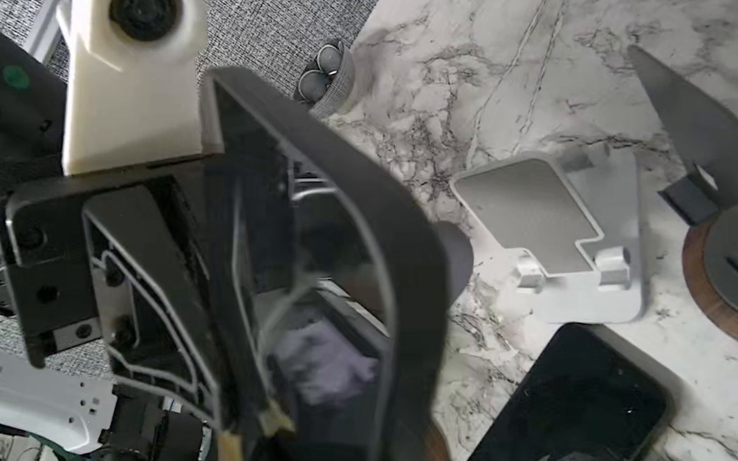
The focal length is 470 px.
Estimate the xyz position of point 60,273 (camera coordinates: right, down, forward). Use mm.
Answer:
(-105, 14, 147)

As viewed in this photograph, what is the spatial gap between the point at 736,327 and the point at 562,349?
0.086 metres

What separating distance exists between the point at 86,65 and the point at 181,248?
2.25 inches

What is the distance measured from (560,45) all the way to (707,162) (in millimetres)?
242

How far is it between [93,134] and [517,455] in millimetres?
291

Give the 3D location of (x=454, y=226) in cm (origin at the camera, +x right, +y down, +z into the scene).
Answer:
(7.2, -0.5, 42.8)

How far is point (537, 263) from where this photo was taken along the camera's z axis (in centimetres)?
32.2

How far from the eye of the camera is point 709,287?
0.878ft

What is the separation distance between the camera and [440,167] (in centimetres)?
47.0

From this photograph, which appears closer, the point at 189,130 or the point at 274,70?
the point at 189,130

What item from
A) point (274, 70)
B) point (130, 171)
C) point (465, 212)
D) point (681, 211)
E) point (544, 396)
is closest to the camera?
point (130, 171)

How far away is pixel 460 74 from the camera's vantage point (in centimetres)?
50.1

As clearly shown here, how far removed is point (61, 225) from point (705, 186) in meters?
0.269

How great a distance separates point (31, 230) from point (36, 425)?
418mm

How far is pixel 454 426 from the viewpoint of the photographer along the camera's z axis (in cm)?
35.6

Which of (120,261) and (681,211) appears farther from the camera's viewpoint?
(681,211)

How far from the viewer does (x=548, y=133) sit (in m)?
0.389

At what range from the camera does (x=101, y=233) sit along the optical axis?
144mm

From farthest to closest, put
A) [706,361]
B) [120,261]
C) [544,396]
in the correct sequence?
[544,396], [706,361], [120,261]

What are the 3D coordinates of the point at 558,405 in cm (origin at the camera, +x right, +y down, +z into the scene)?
(11.0, 9.7, 30.0)

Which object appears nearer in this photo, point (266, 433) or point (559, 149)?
point (266, 433)

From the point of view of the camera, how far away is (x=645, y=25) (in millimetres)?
361

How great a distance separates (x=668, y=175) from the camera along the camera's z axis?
0.311 m
